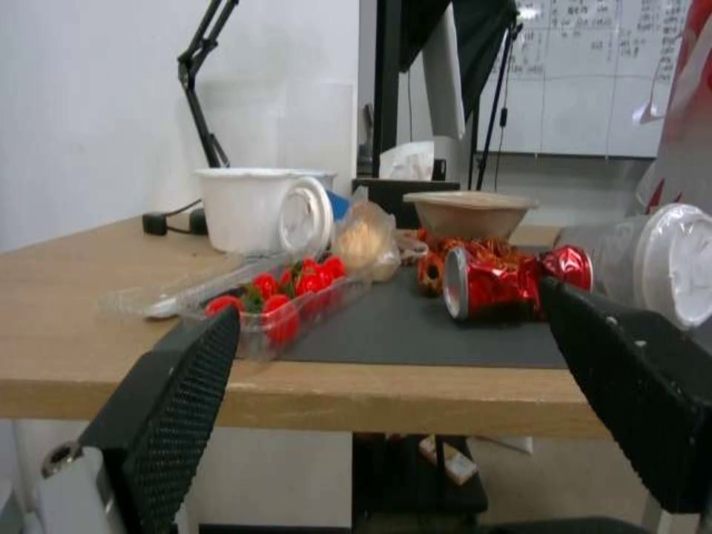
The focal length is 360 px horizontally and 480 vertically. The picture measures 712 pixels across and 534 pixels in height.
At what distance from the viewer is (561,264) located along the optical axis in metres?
0.319

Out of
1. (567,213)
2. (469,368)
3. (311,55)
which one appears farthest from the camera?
(567,213)

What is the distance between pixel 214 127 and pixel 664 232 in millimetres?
803

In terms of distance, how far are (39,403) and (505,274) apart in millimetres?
342

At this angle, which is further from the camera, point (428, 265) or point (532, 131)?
point (532, 131)

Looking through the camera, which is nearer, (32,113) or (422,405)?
(422,405)

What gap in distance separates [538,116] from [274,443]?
2402 millimetres

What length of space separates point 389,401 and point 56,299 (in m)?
0.342

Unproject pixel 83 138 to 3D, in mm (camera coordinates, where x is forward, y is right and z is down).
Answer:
(814, -624, -236)

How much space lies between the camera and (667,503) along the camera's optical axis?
7.1cm

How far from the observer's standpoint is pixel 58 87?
2.598ft

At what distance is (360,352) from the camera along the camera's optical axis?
0.274 meters

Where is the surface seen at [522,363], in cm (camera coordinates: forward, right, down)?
(26.2, 12.0, 4.8)

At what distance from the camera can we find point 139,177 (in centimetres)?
83.4

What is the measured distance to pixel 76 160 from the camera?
824 mm

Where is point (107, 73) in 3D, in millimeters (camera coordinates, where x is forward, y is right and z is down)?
(787, -552, -336)

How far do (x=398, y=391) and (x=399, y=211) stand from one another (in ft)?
1.752

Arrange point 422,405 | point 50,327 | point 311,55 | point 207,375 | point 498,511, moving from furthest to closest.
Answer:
point 498,511
point 311,55
point 50,327
point 422,405
point 207,375

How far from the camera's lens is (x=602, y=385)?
8.8cm

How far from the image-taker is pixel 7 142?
815mm

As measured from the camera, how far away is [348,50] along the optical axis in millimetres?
781

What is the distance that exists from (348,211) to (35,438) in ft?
3.436
